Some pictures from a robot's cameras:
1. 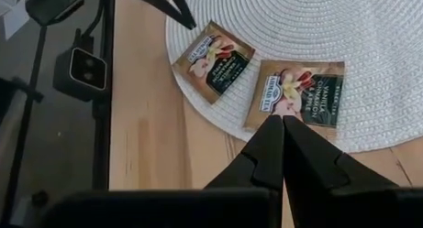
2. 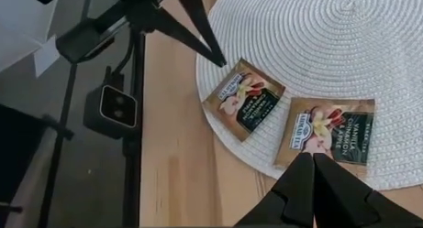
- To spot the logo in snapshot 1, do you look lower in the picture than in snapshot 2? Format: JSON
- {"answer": "no"}
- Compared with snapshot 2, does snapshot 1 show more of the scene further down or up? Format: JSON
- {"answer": "down"}
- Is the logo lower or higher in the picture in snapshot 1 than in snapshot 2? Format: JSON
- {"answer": "higher"}
